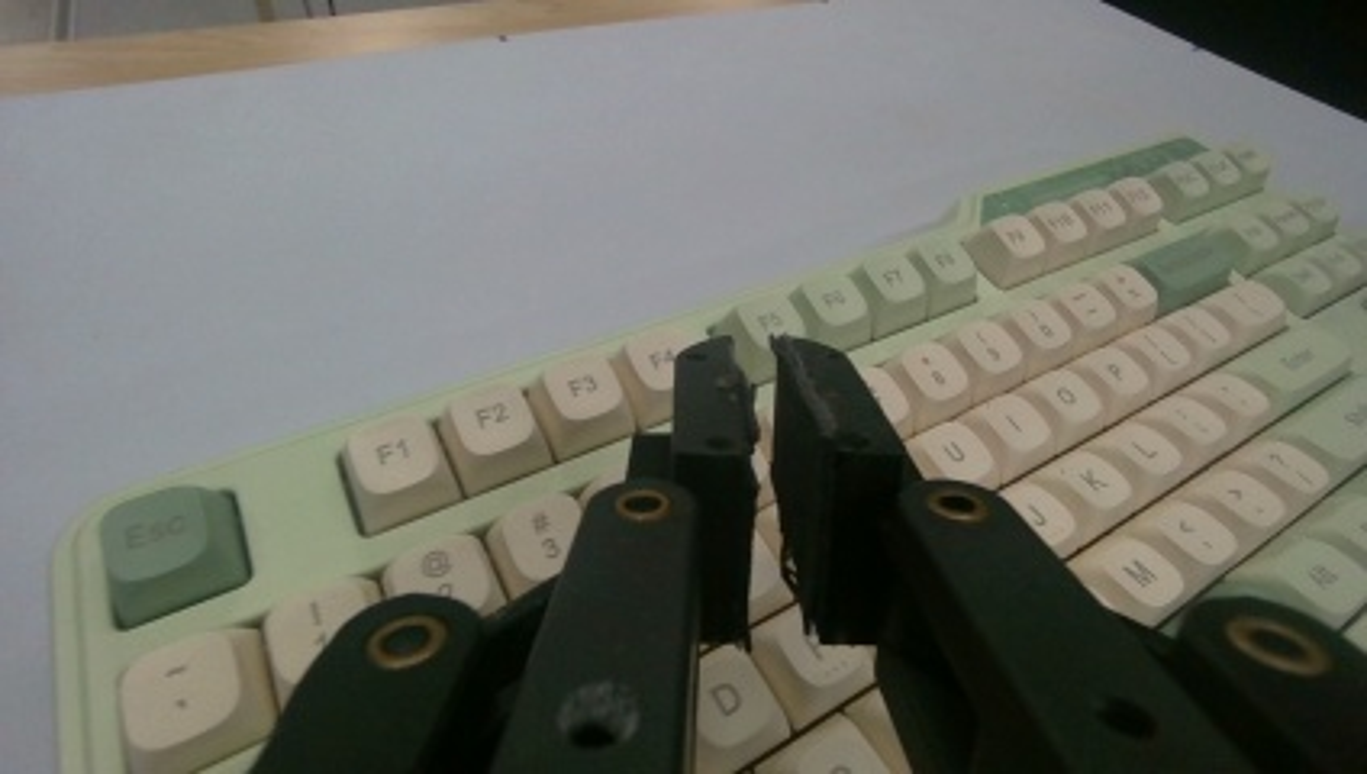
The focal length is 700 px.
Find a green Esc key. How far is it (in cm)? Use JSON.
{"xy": [172, 543], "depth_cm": 11.1}
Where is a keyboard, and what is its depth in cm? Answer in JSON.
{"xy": [1097, 333], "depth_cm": 18.0}
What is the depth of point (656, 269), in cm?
23.2
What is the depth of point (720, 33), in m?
0.367
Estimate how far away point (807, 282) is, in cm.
17.0
